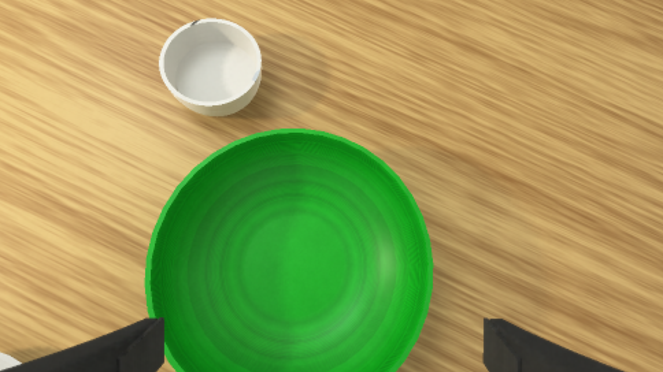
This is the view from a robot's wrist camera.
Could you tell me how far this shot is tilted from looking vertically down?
15 deg.
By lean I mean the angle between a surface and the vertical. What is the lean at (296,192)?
62 deg.
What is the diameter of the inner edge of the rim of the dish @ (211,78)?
64 millimeters.
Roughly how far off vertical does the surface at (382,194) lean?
34 deg.
